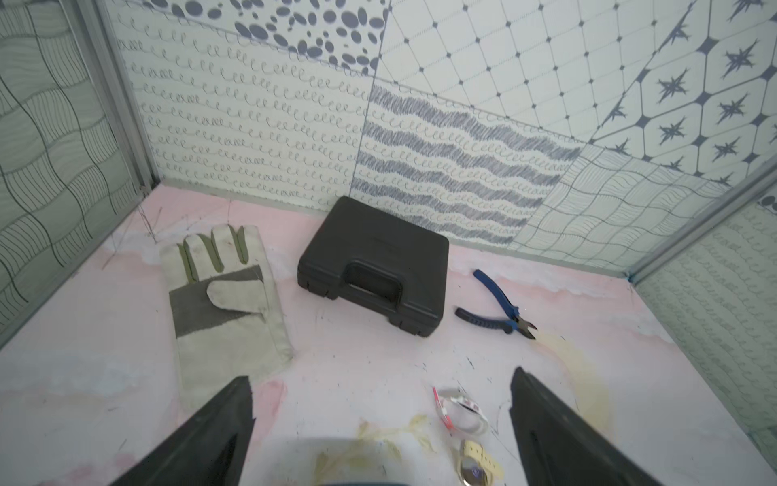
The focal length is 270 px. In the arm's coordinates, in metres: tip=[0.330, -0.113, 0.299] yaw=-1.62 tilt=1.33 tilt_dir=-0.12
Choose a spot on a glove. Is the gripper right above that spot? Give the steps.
Glove: at (223, 303)
Going straight down, the gripper lands: below the picture
Error right in the picture ≈ -0.161 m
Error up in the picture ≈ 0.194 m
Picture right, in the arm's axes = (cos(yaw), sin(yaw)) = (cos(-1.62), sin(-1.62)) = (-0.049, -0.999)
Picture up, in the arm's axes = (-sin(yaw), cos(yaw)) = (0.999, -0.049)
Move = error right × picture right + error up × picture up = -0.161 × (-0.049, -0.999) + 0.194 × (0.999, -0.049) = (0.202, 0.151) m
New position = tip + move = (0.330, -0.113) + (0.202, 0.151) = (0.532, 0.038) m
Length of the move = √(0.202² + 0.151²) = 0.252 m
Lined up (within 0.02 m)? 0.252 ≥ 0.02, so no
